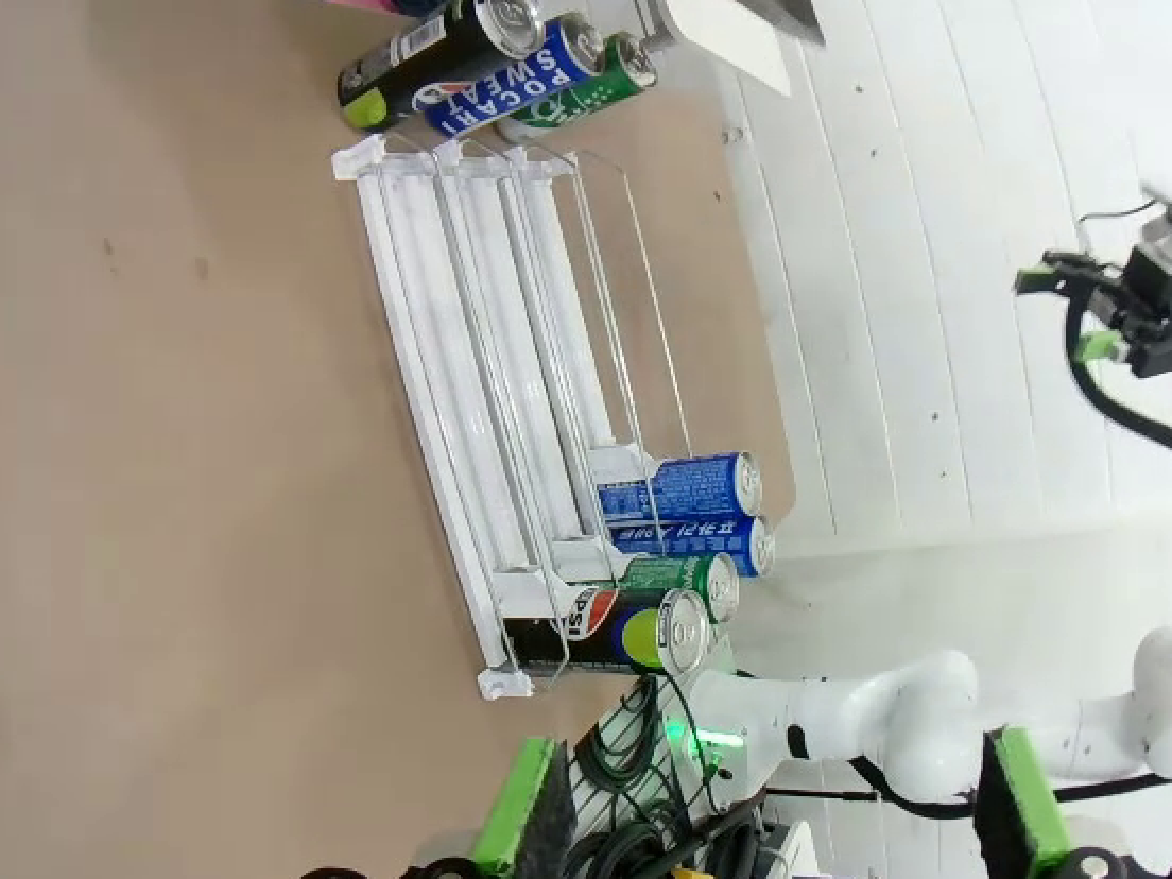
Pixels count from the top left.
### Is the blue-and-white can at pixel column 712, row 485 under 10 cm across?
[A] Yes [B] No
[A] Yes

### What 3D move in camera directions (left/right, up/down, forward/back) takes the blue-and-white can at pixel column 712, row 485 to the position of the rack at pixel column 466, row 219?
[A] right by 18.1 cm, down by 19.2 cm, back by 6.0 cm [B] left by 18.1 cm, down by 19.2 cm, back by 6.0 cm [C] right by 18.1 cm, up by 19.2 cm, back by 6.0 cm [D] left by 18.1 cm, up by 19.2 cm, back by 6.0 cm
[D] left by 18.1 cm, up by 19.2 cm, back by 6.0 cm

### Judging by the image, which way, down or up, should the rack at pixel column 466, row 219 go to reach the green can at pixel column 627, row 75?
[A] up [B] down
[A] up

